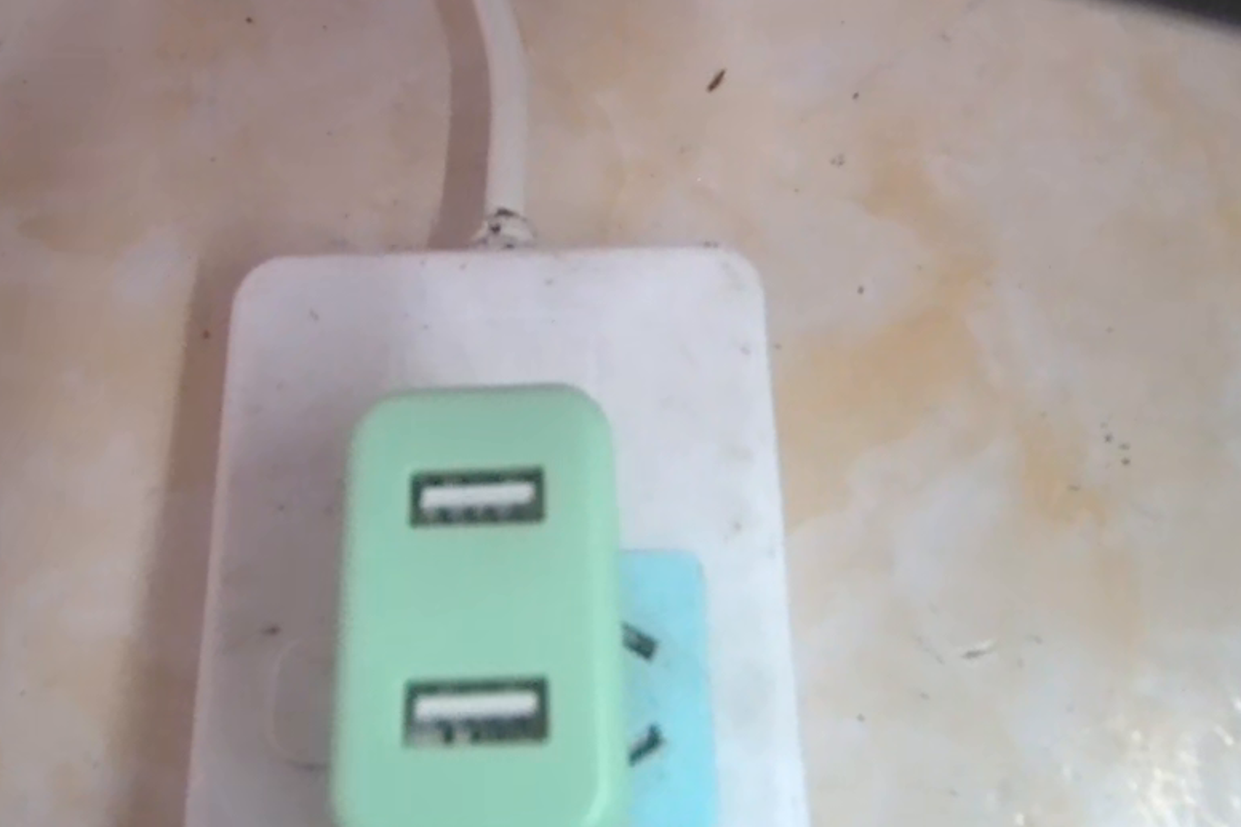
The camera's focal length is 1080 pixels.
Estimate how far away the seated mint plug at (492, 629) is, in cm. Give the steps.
True size ~ 2.6 cm
Opposite edges: (337, 632), (624, 628)
Size in pixels = sqrt((624 - 337)**2 + (632 - 628)**2) = 287 px
Depth = focal length * true size / size in pixels = 1080 * 2.6 / 287 = 9.8 cm
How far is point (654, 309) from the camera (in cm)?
15.4
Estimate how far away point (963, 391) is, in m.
0.18
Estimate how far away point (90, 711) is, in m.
0.17
